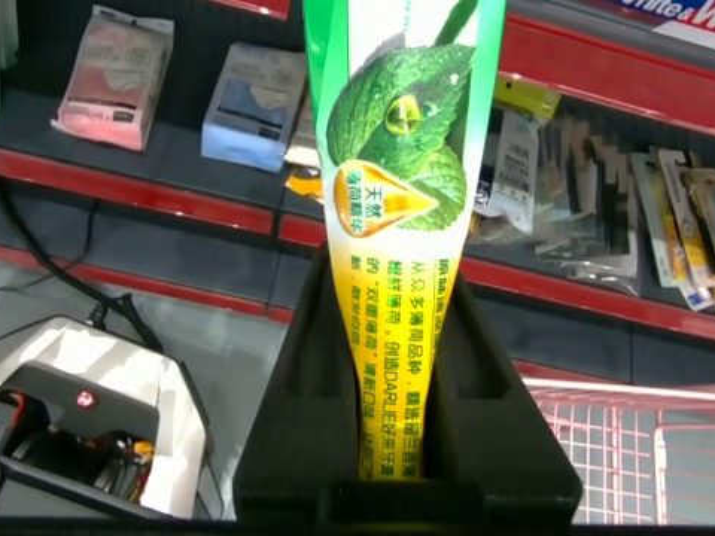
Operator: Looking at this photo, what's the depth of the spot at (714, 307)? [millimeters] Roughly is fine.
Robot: 798
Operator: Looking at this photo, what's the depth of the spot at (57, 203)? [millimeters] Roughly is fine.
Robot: 1044
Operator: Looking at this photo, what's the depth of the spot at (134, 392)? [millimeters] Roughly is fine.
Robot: 937
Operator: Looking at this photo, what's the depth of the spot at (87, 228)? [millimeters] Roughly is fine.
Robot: 1045
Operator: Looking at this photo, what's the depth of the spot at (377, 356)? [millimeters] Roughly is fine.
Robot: 82
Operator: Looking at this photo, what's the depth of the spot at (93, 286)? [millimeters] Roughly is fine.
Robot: 1090
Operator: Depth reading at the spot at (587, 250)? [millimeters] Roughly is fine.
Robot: 743
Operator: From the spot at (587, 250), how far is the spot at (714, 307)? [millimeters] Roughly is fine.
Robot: 248
